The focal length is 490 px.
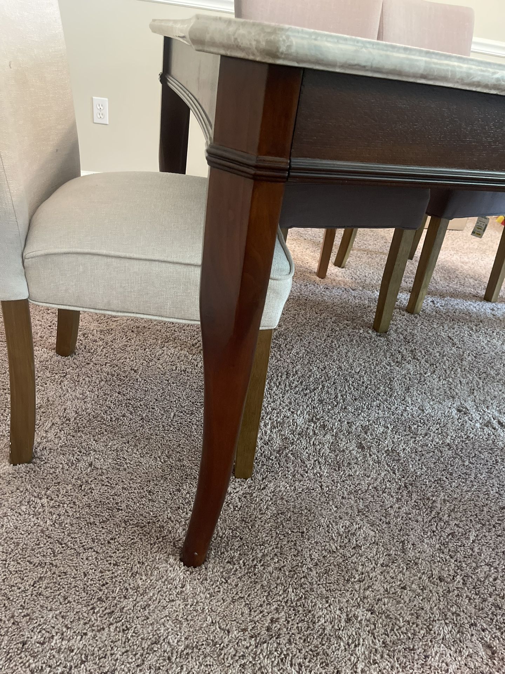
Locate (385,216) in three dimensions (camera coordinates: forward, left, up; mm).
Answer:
(1338, -360, 327)

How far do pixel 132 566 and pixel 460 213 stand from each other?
1.35 metres

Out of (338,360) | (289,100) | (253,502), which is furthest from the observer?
(338,360)

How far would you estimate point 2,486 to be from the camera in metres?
0.91

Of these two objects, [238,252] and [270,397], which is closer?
[238,252]

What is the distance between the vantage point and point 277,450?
42.4 inches

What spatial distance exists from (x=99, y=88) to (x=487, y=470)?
2.40 m

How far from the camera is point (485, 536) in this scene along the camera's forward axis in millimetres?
933

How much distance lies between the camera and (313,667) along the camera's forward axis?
686 mm

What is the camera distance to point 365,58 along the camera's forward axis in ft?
1.56

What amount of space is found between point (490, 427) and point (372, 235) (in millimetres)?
1565

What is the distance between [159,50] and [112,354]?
1765 mm

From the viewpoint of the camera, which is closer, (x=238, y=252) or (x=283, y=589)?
(x=238, y=252)

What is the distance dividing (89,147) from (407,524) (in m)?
2.40

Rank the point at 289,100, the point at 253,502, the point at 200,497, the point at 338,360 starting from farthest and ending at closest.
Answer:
the point at 338,360 > the point at 253,502 > the point at 200,497 > the point at 289,100

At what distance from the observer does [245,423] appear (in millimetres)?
940

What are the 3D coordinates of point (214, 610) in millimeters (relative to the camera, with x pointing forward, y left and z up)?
(744, 57, -411)

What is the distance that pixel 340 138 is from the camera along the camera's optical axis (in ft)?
1.74

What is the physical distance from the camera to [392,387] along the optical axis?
1.36 meters

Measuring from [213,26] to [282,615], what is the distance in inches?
30.6

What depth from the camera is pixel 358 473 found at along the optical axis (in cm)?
105

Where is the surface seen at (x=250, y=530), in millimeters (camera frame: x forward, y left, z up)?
(885, 3, -346)

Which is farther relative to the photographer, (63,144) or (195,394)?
(195,394)
